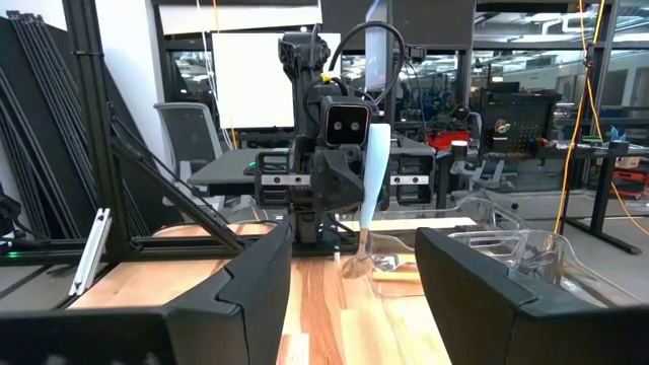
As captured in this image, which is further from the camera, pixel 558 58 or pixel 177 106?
pixel 558 58

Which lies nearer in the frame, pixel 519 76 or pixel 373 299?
pixel 373 299

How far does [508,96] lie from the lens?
205.3 centimetres

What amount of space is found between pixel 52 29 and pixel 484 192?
399.1cm

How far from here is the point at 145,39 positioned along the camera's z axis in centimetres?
308.8

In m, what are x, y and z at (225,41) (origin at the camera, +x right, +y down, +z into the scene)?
(-0.947, -1.258, 2.918)

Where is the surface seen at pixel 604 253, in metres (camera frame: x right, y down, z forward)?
(2.076, 0.553, 2.455)

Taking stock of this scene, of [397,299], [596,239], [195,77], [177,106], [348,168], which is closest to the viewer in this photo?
[348,168]

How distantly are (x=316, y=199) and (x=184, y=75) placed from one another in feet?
12.070

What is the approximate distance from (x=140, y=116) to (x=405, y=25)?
276.4cm

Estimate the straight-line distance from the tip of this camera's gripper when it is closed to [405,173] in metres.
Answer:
0.251

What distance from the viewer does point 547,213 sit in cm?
328.1

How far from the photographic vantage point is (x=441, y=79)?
355.4cm

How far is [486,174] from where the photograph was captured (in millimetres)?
3333

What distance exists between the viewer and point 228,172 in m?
1.105

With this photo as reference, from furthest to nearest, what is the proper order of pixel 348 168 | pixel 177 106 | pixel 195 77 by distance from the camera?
1. pixel 195 77
2. pixel 177 106
3. pixel 348 168

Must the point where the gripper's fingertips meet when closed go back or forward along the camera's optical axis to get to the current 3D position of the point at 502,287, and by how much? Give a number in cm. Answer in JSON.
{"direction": "back", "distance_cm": 4.3}

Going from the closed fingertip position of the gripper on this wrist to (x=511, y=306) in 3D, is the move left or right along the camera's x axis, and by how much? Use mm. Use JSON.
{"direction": "right", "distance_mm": 23}

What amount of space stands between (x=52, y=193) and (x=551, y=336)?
9.779ft

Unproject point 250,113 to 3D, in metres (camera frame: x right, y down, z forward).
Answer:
(-0.755, -0.643, 3.081)

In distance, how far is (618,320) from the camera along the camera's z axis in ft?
0.139

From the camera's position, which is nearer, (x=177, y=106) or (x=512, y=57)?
(x=177, y=106)

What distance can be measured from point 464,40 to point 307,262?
3527 millimetres

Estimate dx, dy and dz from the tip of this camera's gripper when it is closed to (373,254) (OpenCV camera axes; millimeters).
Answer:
(67, 117, 491)

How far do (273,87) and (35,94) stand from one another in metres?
1.735

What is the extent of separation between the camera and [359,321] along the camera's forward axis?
447mm

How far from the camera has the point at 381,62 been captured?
110.9 centimetres
